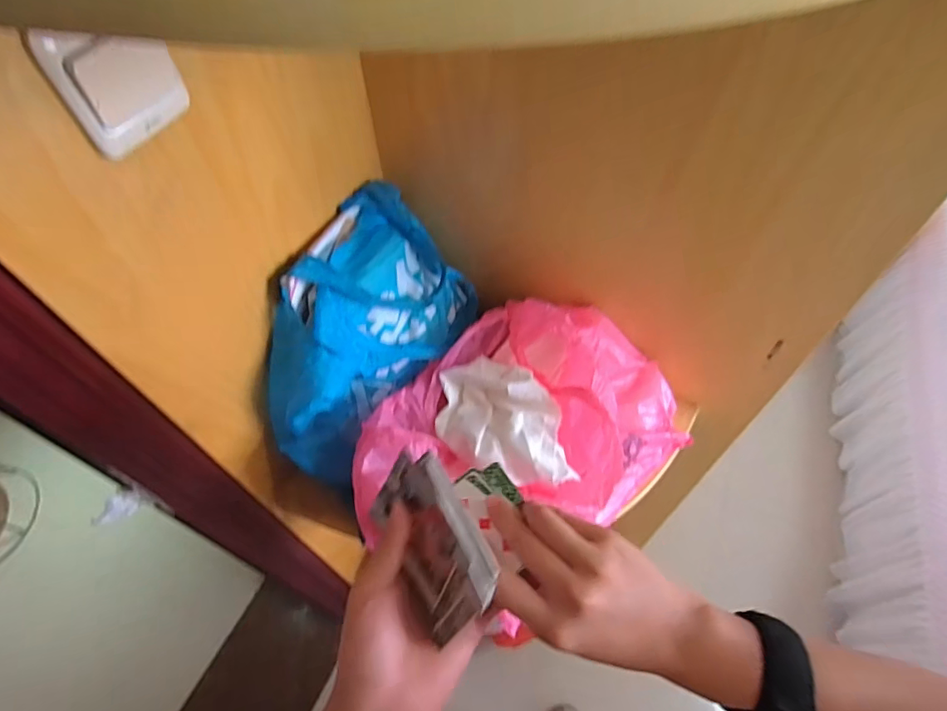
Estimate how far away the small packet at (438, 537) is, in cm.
29.9
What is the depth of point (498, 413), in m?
0.604
